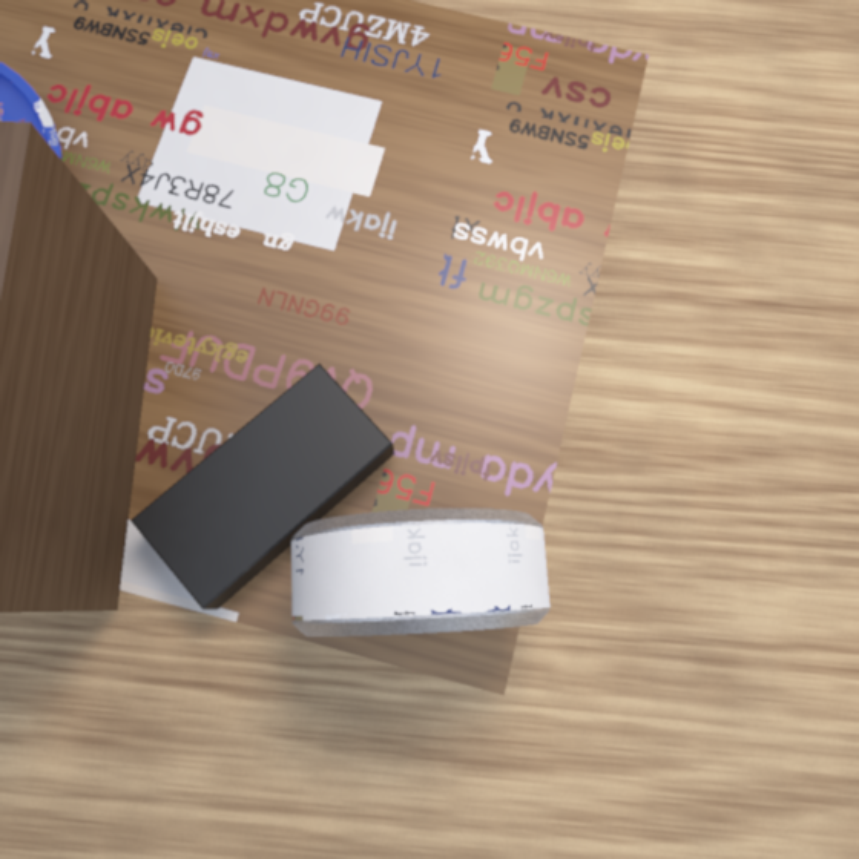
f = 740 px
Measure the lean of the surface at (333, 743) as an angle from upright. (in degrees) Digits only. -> 90
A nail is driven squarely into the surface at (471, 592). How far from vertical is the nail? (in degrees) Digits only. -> 21
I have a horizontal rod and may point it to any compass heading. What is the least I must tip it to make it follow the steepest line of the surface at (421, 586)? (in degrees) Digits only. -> 1
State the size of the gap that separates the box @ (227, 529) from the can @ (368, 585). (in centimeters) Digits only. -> 1.0
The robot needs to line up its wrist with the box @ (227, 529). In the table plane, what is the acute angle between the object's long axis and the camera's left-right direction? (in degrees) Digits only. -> 42
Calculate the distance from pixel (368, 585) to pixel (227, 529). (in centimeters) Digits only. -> 8.6
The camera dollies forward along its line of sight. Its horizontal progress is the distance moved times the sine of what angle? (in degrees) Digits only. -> 13
